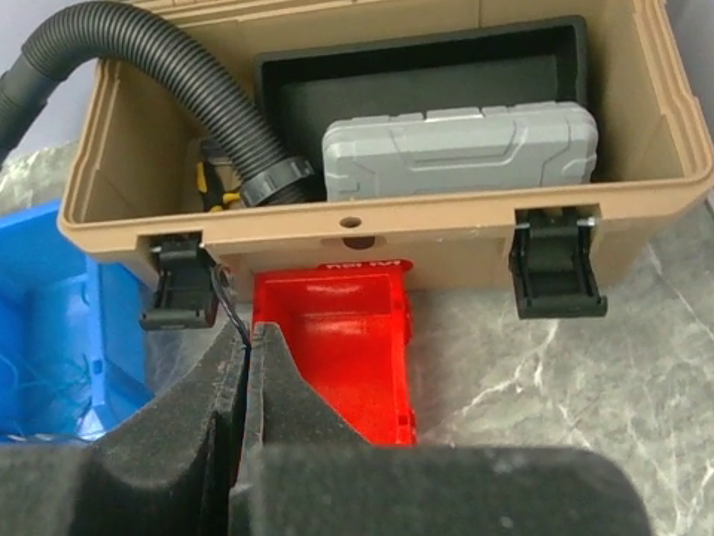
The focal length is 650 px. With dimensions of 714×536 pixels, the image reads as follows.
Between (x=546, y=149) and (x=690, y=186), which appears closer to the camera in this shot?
(x=690, y=186)

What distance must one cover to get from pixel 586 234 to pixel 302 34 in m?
0.295

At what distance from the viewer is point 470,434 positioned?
532 millimetres

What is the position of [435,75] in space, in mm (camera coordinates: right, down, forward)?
(68, -172, 583)

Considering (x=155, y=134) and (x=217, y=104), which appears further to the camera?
(x=155, y=134)

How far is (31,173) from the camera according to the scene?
71.9 centimetres

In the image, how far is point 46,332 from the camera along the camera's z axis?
24.23 inches

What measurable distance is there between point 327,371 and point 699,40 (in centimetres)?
44.6

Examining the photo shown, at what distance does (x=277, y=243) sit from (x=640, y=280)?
0.319 m

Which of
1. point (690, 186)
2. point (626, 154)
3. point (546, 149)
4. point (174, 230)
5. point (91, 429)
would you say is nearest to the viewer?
point (690, 186)

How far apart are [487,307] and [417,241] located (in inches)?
6.53

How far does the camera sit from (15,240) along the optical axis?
1.852 feet

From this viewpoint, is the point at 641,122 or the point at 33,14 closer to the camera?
the point at 641,122

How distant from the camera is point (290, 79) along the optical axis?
590 millimetres

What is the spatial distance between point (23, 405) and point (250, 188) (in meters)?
0.309

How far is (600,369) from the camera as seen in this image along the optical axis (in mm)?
543

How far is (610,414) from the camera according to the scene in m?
0.527

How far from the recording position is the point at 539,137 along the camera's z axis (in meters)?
0.478

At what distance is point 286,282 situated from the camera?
1.715 ft

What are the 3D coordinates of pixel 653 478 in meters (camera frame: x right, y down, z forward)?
(0.214, 0.153, 0.503)

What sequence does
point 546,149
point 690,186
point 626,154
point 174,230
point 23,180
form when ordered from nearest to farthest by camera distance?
point 690,186 → point 174,230 → point 546,149 → point 626,154 → point 23,180

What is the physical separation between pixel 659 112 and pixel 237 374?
1.400ft

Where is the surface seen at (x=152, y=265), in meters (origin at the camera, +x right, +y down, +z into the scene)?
(-0.155, -0.002, 0.472)
